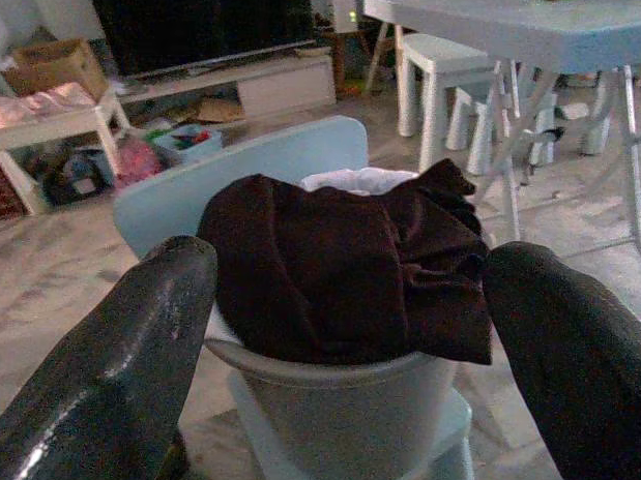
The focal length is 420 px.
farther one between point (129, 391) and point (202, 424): Point (202, 424).
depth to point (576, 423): 2.8 inches.
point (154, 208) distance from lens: 19.8 inches.
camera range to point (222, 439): 36.8 inches.
